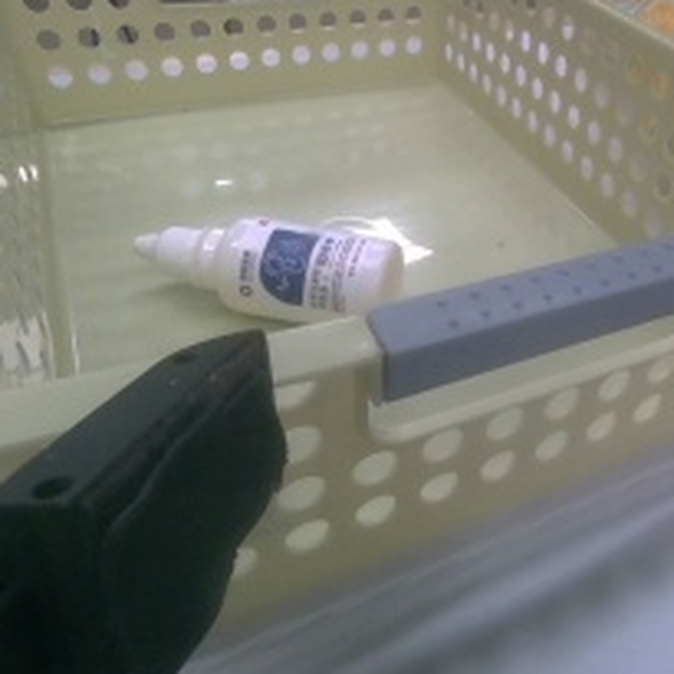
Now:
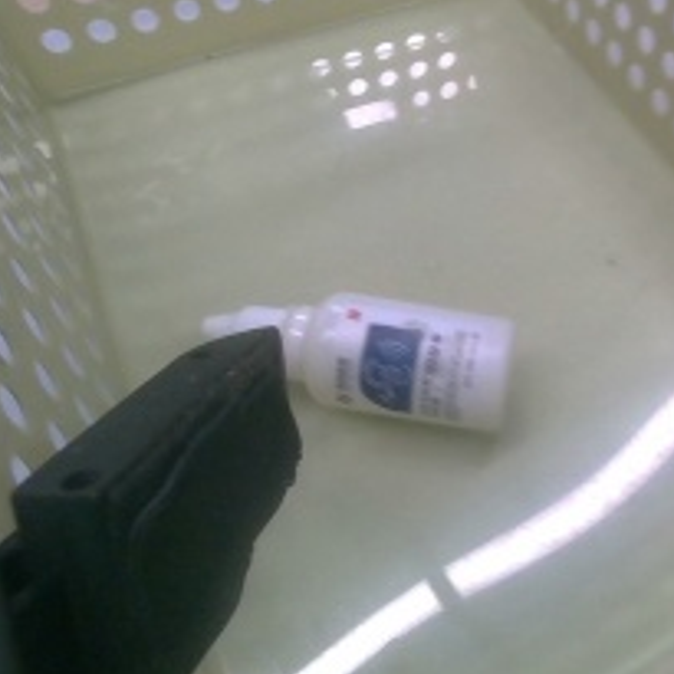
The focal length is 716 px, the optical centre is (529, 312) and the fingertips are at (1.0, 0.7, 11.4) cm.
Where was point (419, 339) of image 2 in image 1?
[315, 240]
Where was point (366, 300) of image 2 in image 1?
[276, 220]
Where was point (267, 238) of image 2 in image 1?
[207, 219]
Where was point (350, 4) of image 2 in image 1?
[308, 82]
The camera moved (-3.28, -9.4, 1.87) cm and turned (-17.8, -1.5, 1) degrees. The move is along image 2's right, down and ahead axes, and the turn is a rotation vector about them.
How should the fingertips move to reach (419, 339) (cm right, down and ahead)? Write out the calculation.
In image 1: (315, 240)
Lens distortion: small
Corrected for the turn = (315, 240) rotated by (17.8, 1.5, -1) degrees = (315, 6)
Disparity in y = 6 − 339 = -333 px
Pixels from centre = 6 − 312 = -306 px
Depth = (focal length × move down − pixels from centre × move ahead) / disparity = (716 × (-9.4) − (-306) × 1.87) / (-333) = (-6730.4 − (-572.22)) / (-333) = -6158.18 / (-333) = 18.5 cm
Right of the camera = (x − centre x) × depth / focal length = (419 − 529) × 18.5 / 716 = -2.8 cm
Down from the camera = (y − centre y) × depth / focal length = (339 − 312) × 18.5 / 716 = 0.7 cm
From the fingertips = (right, down, depth) − fingertips = (-2.8, 0.7, 18.5) − (1.0, 0.7, 11.4) = (-3.8, 0.0, 7.1) cm
Between the fingers? no
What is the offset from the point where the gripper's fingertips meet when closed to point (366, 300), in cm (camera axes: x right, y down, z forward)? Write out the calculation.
In image 1: (276, 220)
Lens distortion: small
Corrected for the turn = (276, 220) rotated by (17.8, 1.5, -1) degrees = (271, -17)
Disparity in y = -17 − 300 = -317 px
Pixels from centre = -17 − 312 = -329 px
Depth = (focal length × move down − pixels from centre × move ahead) / disparity = (716 × (-9.4) − (-329) × 1.87) / (-317) = (-6730.4 − (-615.23)) / (-317) = -6115.17 / (-317) = 19.3 cm
Right of the camera = (x − centre x) × depth / focal length = (366 − 529) × 19.3 / 716 = -4.4 cm
Down from the camera = (y − centre y) × depth / focal length = (300 − 312) × 19.3 / 716 = -0.3 cm
From the fingertips = (right, down, depth) − fingertips = (-4.4, -0.3, 19.3) − (1.0, 0.7, 11.4) = (-5.4, -1.0, 7.9) cm
Between the fingers? no
